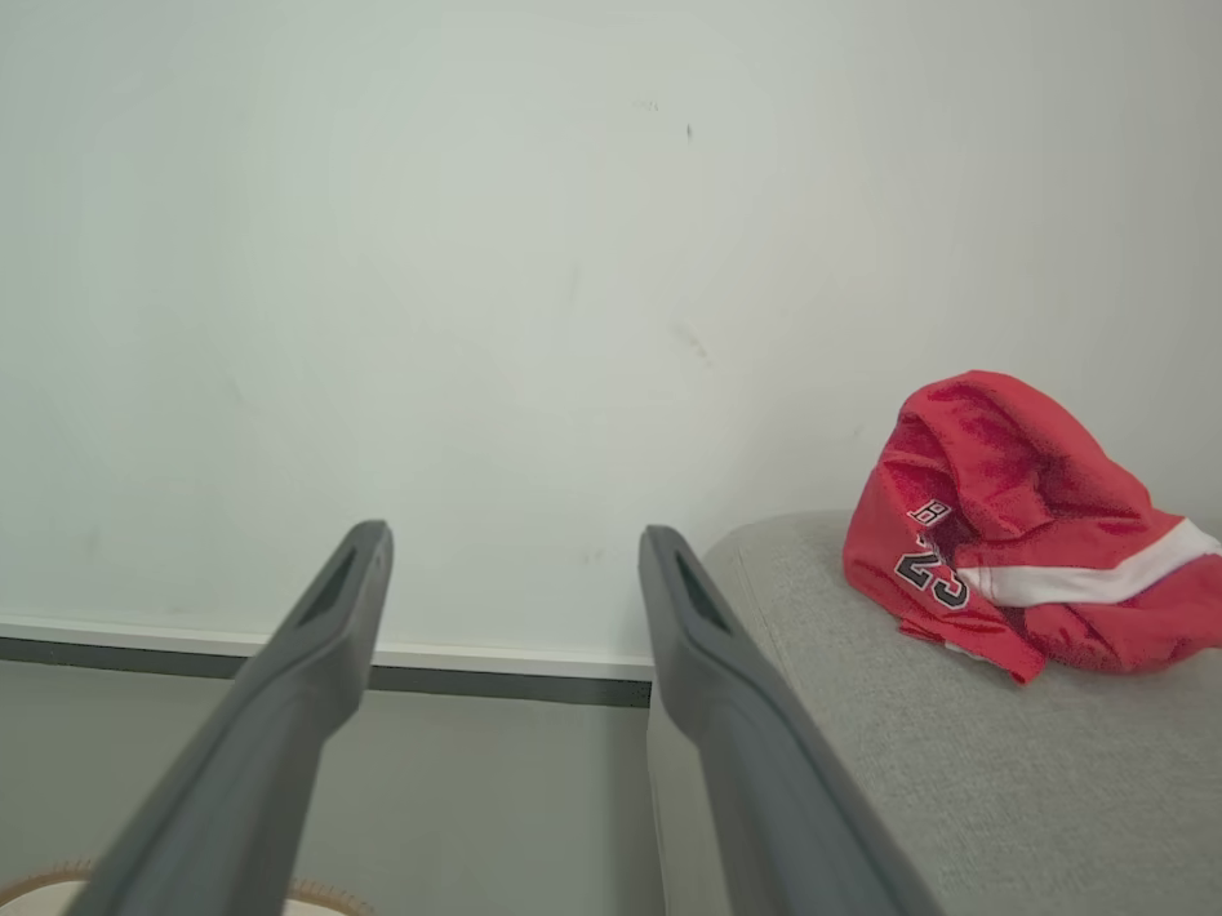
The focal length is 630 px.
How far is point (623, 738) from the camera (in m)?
0.706
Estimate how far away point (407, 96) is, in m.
0.484
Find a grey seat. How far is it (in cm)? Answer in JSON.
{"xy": [1083, 791], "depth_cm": 23.7}
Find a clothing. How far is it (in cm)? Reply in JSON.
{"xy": [1014, 546], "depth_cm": 30.8}
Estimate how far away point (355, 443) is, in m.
0.623
